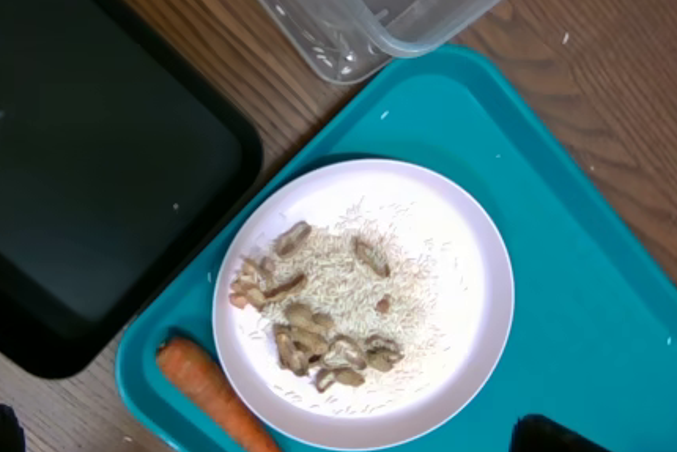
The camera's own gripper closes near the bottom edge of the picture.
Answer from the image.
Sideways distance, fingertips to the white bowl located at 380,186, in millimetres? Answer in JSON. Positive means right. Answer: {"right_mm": 68}
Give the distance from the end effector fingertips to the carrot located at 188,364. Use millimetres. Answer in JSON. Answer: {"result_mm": 214}
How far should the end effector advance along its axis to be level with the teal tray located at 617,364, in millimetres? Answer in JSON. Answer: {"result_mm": 215}
